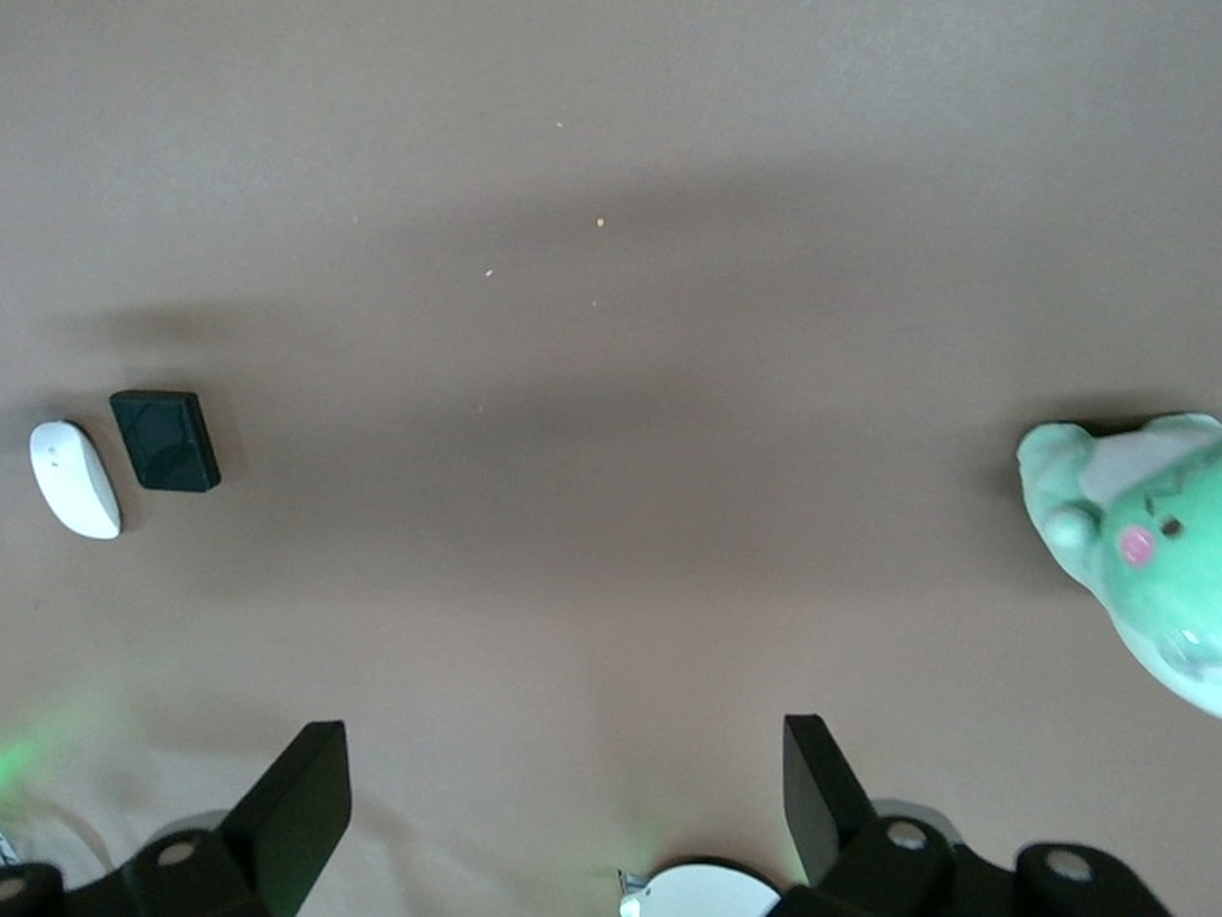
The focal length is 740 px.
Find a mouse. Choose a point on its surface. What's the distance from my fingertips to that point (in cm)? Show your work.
Where the fingertips would meet: pixel (566, 730), depth ≈ 16.4 cm
Mouse: pixel (75, 478), depth ≈ 62.9 cm
Ahead = object depth - fingertip depth = 62.9 - 16.4 = 46.5 cm
Right of the fingertips ≈ -45.4 cm
Down from the fingertips ≈ -4.5 cm
Total distance = √(ahead² + right² + down²) = √(46.5² + (-45.4)² + (-4.5)²) = 65.1 cm
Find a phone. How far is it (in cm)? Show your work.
Location: (165, 438)
Edge pixels: (150, 390), (181, 491)
Apparent span = √((181 - 150)² + (491 - 390)²) = 106 px
Real span ≈ 8.6 cm
Distance from the camera = focal length × real span / apparent span = 740 × 8.6 / 106 = 60.0 cm
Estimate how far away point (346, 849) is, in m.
0.802
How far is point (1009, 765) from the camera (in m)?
0.552
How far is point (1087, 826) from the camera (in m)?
0.560
